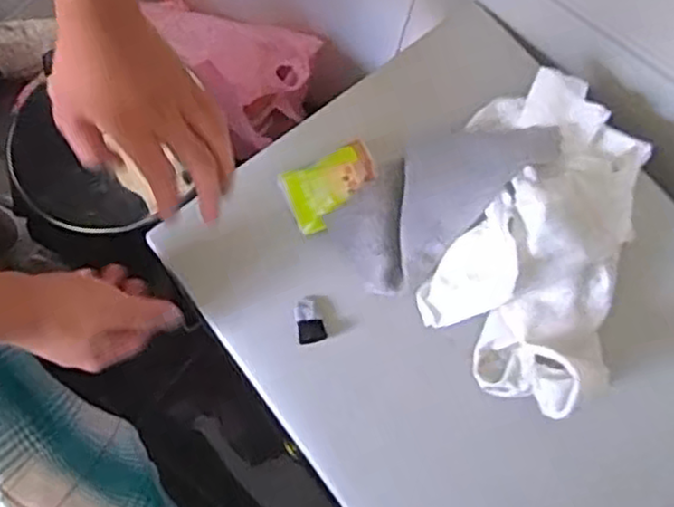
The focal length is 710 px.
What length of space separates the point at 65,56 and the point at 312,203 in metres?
0.20

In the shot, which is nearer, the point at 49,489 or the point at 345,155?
the point at 49,489

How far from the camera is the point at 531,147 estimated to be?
1.732ft

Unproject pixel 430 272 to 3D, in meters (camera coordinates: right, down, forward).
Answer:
(0.068, 0.013, 0.537)

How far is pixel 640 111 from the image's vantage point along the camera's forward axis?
1.934 feet

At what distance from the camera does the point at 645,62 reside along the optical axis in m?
0.55

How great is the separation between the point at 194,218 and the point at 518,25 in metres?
0.32

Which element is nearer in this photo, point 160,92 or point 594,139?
point 160,92

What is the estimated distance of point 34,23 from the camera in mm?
976

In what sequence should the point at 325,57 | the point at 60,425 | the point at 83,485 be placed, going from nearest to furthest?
the point at 83,485 < the point at 60,425 < the point at 325,57

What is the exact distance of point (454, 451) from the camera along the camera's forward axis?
516 millimetres

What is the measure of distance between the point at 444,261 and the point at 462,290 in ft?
0.08

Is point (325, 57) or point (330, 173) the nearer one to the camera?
point (330, 173)

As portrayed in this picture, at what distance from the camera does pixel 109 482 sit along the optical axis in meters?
0.52

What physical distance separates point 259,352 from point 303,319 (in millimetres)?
43

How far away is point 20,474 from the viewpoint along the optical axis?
0.48 m

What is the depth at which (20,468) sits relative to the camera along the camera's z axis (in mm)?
482

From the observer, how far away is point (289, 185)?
0.55 meters

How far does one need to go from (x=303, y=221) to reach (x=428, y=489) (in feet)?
0.68

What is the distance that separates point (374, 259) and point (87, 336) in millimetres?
214

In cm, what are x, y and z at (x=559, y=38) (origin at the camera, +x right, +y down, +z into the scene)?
(18.1, -17.6, 58.4)

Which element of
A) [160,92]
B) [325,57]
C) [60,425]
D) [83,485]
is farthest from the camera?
[325,57]

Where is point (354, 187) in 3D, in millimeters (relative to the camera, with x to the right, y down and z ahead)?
(12, -50, 542)
